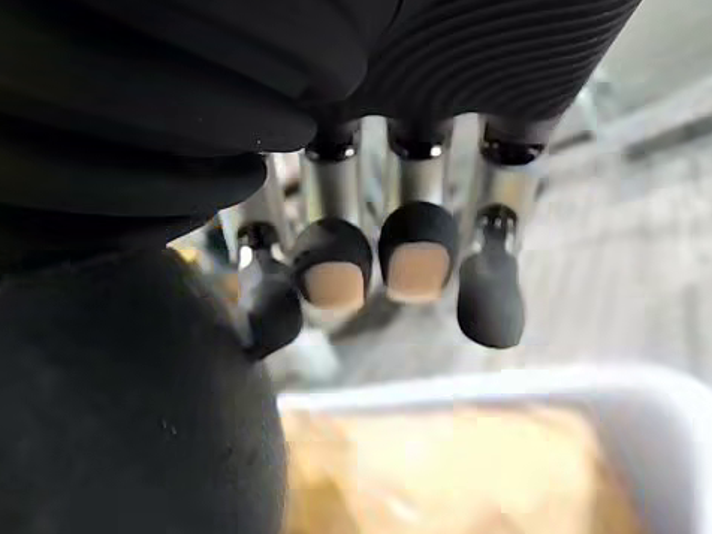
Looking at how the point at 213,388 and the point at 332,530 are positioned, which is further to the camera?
the point at 332,530

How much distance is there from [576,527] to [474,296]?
0.293 ft

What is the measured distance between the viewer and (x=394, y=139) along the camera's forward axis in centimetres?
12.0

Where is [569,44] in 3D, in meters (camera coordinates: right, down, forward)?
(0.033, -0.034, 0.073)

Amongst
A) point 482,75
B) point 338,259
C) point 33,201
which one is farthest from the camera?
point 338,259

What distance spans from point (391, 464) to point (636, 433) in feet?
0.297

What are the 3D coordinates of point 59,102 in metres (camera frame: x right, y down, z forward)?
(-0.031, -0.017, 0.047)

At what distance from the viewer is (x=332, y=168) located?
0.123m

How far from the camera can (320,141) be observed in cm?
11.8

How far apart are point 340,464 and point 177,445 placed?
5.02 inches

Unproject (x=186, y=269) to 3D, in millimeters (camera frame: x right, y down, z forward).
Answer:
(-33, 1, 87)

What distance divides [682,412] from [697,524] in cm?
4.2

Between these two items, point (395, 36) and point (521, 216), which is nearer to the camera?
point (395, 36)

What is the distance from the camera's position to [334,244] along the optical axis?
0.408 feet

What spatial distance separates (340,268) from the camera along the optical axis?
121 millimetres

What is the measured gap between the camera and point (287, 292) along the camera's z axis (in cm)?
11.7

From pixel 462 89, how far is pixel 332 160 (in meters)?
0.047

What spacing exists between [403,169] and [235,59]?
0.243 feet

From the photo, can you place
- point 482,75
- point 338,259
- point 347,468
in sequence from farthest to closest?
1. point 347,468
2. point 338,259
3. point 482,75

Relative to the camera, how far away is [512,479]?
158mm

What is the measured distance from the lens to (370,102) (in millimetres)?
85

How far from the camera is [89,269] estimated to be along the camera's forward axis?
0.208 ft
